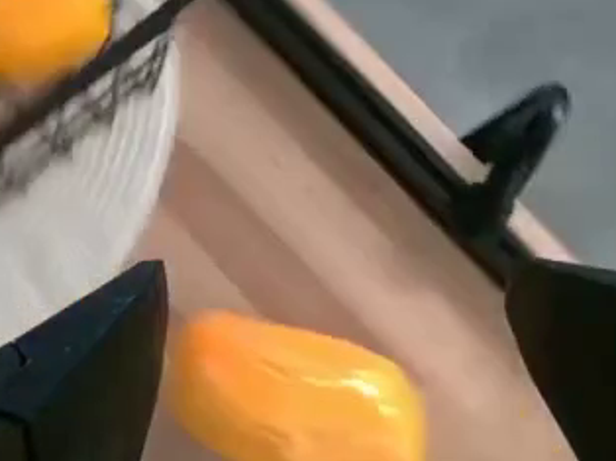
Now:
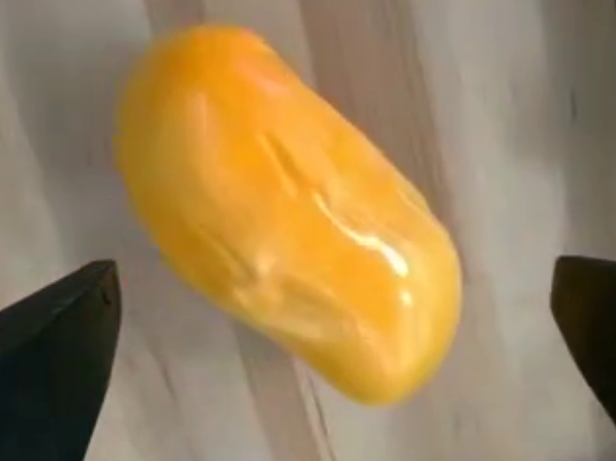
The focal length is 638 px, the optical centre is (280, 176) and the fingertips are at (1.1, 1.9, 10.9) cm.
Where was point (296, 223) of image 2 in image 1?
[296, 395]
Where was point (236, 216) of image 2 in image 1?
[262, 410]
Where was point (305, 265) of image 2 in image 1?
[316, 418]
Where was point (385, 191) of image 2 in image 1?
[333, 352]
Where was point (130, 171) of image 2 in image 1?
[190, 421]
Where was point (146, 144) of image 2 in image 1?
[192, 400]
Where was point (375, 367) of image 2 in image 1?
[393, 459]
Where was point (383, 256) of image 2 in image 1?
[356, 388]
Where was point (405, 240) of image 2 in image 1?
[362, 371]
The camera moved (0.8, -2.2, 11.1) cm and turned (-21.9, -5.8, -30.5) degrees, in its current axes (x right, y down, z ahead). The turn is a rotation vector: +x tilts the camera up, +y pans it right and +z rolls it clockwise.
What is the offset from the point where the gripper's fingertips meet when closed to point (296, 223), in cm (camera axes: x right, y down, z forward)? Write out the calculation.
Match in image 1: (296, 395)
Lens distortion: small
Without the rotation = (296, 395) rotated by (21.9, 5.8, 30.5) degrees = (310, 150)
Shift in y = 150 - 223 = -73 px
Pixels from centre = 150 - 176 = -26 px
Depth = (focal length * move down - pixels from centre * move ahead) / shift = (638 * (-2.2) - (-26) * 11.1) / (-73) = (-1403.6 - (-288.6)) / (-73) = -1115 / (-73) = 15.3 cm
Right of the camera = (x - centre x) * depth / focal length = (296 - 280) * 15.3 / 638 = 0.4 cm
Down from the camera = (y - centre y) * depth / focal length = (223 - 176) * 15.3 / 638 = 1.1 cm
From the fingertips = (right, down, depth) - fingertips = (0.4, 1.1, 15.3) - (1.1, 1.9, 10.9) = (-0.7, -0.8, 4.4) cm
Would the fingertips close on that exact spot? no
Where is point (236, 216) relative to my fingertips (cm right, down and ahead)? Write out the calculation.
Match in image 1: (262, 410)
Lens distortion: small
Without the rotation = (262, 410) rotated by (21.9, 5.8, 30.5) degrees = (276, 145)
Shift in y = 145 - 216 = -71 px
Pixels from centre = 145 - 176 = -31 px
Depth = (focal length * move down - pixels from centre * move ahead) / shift = (638 * (-2.2) - (-31) * 11.1) / (-71) = (-1403.6 - (-344.1)) / (-71) = -1059.5 / (-71) = 14.9 cm
Right of the camera = (x - centre x) * depth / focal length = (236 - 280) * 14.9 / 638 = -1.0 cm
Down from the camera = (y - centre y) * depth / focal length = (216 - 176) * 14.9 / 638 = 0.9 cm
From the fingertips = (right, down, depth) - fingertips = (-1.0, 0.9, 14.9) - (1.1, 1.9, 10.9) = (-2.1, -1.0, 4.0) cm
Would the fingertips close on that exact spot? no
